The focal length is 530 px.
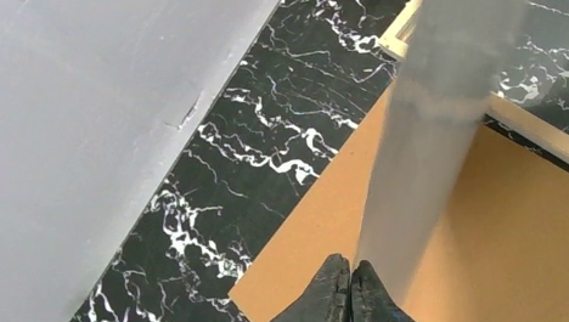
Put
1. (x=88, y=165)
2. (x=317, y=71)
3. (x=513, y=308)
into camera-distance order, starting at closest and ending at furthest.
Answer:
(x=513, y=308) < (x=317, y=71) < (x=88, y=165)

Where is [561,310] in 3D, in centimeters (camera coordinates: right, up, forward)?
(22.0, -11.8, 38.3)

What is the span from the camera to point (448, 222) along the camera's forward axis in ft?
1.54

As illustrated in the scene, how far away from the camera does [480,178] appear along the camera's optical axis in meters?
0.47

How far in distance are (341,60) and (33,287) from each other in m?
0.48

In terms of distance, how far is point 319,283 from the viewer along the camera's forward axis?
118mm

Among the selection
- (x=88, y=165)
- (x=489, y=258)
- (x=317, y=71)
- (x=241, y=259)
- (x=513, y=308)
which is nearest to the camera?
(x=513, y=308)

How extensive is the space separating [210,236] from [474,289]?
32.8cm

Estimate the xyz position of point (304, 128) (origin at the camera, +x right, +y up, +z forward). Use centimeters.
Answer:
(2.6, 3.8, 62.4)

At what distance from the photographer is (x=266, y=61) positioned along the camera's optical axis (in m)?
0.71

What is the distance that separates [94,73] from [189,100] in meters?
0.13

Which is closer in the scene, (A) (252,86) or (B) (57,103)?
(B) (57,103)

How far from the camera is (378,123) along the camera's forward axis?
56.0cm

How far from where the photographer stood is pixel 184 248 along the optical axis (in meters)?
0.66

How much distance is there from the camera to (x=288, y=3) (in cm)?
73.2

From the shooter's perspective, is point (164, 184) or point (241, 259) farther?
point (164, 184)

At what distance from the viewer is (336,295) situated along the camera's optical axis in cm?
10.9

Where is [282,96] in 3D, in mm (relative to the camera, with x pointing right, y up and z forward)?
(1, 79, 666)

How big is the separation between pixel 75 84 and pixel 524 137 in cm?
50.2

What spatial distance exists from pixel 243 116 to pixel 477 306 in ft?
1.28

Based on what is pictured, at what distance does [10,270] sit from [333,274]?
66.4 cm

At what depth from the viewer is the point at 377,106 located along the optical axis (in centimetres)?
57.1

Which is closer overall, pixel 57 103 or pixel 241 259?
pixel 241 259
